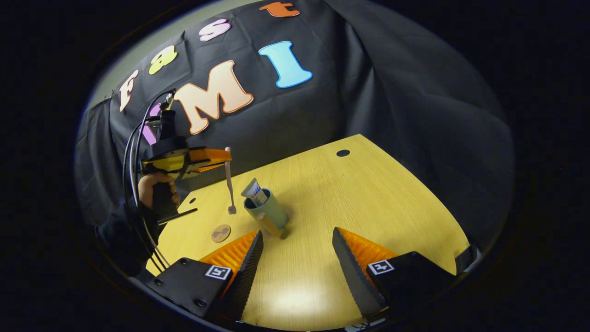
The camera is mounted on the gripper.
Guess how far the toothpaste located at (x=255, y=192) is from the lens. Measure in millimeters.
311 millimeters
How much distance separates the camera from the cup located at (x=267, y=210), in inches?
12 inches
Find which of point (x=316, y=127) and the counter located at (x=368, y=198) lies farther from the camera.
Point (x=316, y=127)
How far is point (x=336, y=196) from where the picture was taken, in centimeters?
37 centimeters
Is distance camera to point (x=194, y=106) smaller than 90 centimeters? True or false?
True
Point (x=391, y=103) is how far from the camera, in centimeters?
55 centimeters
